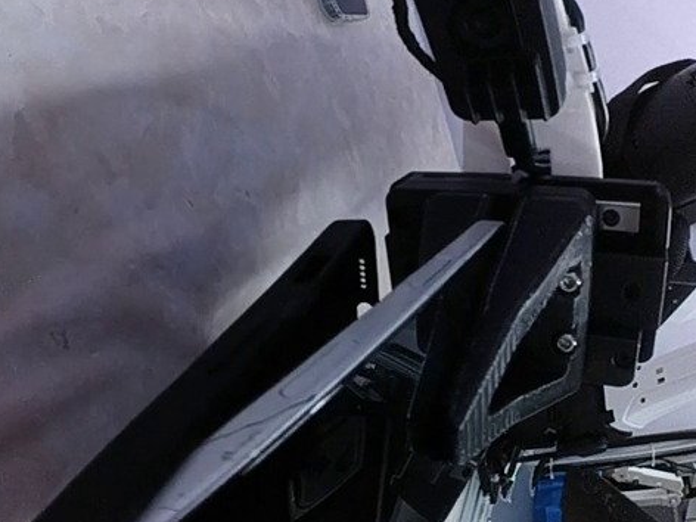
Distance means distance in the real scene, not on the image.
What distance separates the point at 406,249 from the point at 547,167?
0.184ft

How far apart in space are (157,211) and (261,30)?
13.1 centimetres

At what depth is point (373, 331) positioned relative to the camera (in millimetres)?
87

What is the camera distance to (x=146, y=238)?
162mm

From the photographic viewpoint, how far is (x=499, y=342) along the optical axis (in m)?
0.115

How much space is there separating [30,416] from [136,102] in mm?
108

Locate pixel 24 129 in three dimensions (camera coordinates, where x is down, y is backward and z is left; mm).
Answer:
(-36, -123, 90)

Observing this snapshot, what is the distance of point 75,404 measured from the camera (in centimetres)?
12.6

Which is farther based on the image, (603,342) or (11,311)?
(603,342)

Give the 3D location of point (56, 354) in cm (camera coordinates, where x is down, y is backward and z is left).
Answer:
(2.5, -12.4, 7.8)

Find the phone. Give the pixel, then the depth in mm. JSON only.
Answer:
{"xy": [320, 376], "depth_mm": 75}

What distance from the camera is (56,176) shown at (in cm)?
13.2

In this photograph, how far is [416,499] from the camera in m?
0.104

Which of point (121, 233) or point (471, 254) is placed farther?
point (121, 233)

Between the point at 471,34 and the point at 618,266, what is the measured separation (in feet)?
0.279

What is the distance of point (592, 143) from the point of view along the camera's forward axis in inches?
6.23

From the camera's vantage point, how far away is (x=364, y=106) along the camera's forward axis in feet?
1.192

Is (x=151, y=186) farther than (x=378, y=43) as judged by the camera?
No
